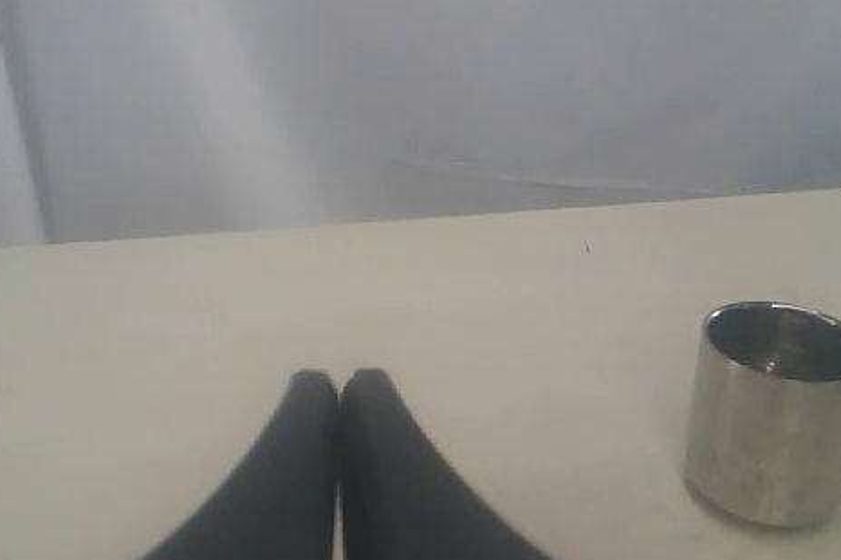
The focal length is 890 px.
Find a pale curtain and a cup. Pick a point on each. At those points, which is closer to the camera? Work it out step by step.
Pale curtain: at (403, 2), depth ≈ 84.4 cm
Cup: at (775, 412), depth ≈ 40.0 cm
Depths: 40.0 < 84.4
Answer: cup
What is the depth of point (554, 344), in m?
0.60
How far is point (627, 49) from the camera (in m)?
0.89
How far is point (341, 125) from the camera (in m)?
0.89
